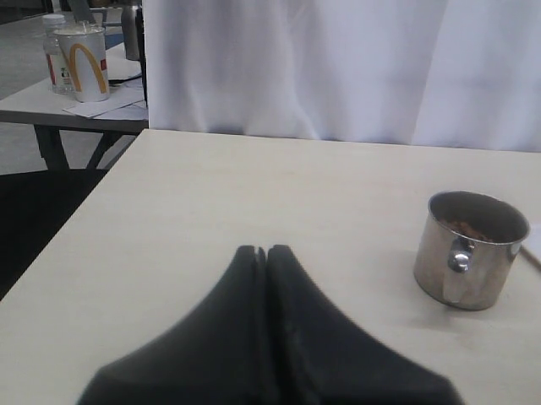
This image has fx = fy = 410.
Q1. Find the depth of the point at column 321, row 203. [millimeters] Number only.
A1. 521

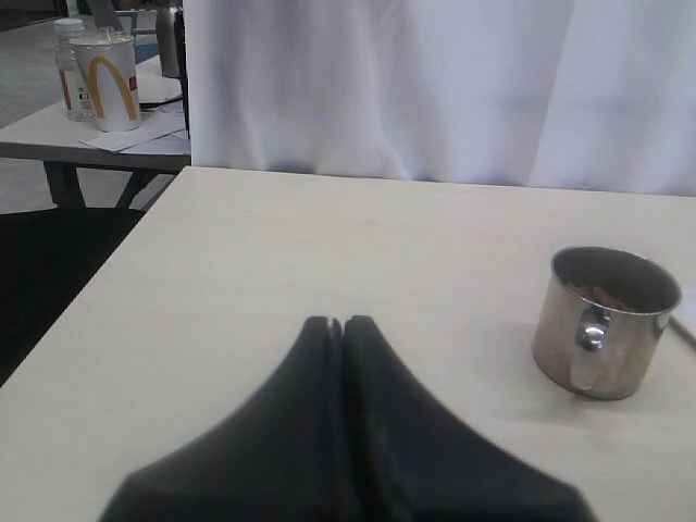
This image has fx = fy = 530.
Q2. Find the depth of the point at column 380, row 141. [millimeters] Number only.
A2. 671

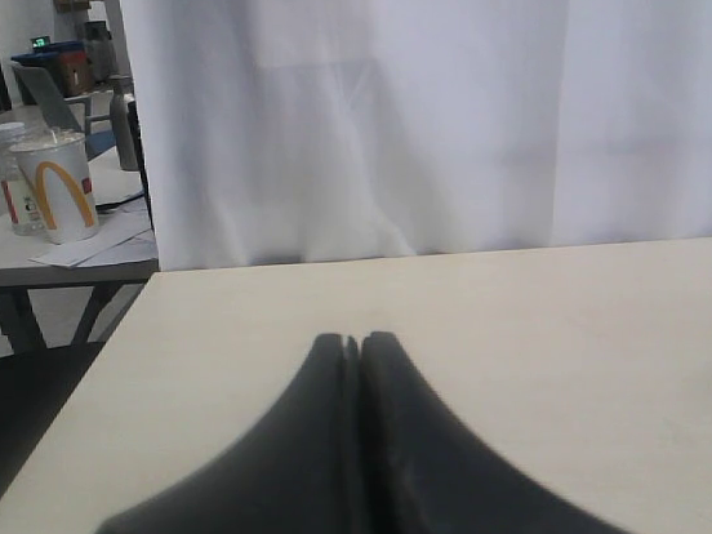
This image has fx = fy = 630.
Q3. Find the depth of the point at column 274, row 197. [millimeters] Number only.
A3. 603

